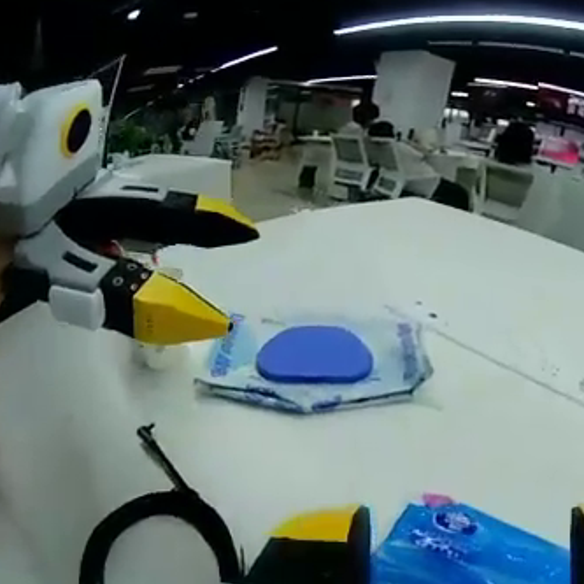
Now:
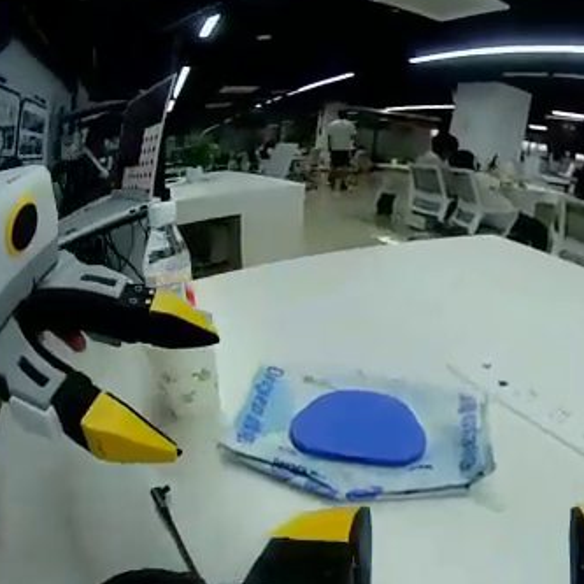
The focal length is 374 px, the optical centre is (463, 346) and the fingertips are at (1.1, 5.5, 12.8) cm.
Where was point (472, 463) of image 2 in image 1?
[413, 372]
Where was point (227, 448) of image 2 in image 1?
[203, 382]
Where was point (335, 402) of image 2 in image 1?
[292, 336]
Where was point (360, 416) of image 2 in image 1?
[315, 345]
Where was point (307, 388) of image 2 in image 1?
[266, 327]
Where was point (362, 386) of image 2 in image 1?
[313, 322]
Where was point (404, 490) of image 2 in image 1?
[358, 398]
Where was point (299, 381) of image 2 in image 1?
[258, 323]
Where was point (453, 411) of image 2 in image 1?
[393, 335]
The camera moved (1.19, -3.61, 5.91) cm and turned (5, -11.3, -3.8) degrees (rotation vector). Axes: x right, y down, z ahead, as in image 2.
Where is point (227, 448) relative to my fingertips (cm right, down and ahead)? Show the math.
In image 1: (203, 382)
Lens distortion: too large to triangulate
Estimated depth ≈ 23.6 cm
Right of the camera ≈ -18.2 cm
Down from the camera ≈ 7.8 cm
From the fingertips = (right, down, depth) - fingertips = (-18.2, 7.8, 23.6) - (1.1, 5.5, 12.8) = (-19.3, 2.3, 10.8) cm
Would closing now pinch that exact spot? no
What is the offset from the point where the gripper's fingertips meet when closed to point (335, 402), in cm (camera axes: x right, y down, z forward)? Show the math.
In image 1: (292, 336)
Lens distortion: too large to triangulate
Estimated depth ≈ 30.5 cm
Right of the camera ≈ -11.0 cm
Down from the camera ≈ 4.8 cm
From the fingertips = (right, down, depth) - fingertips = (-11.0, 4.8, 30.5) - (1.1, 5.5, 12.8) = (-12.1, -0.7, 17.7) cm
Would closing now pinch that exact spot? no
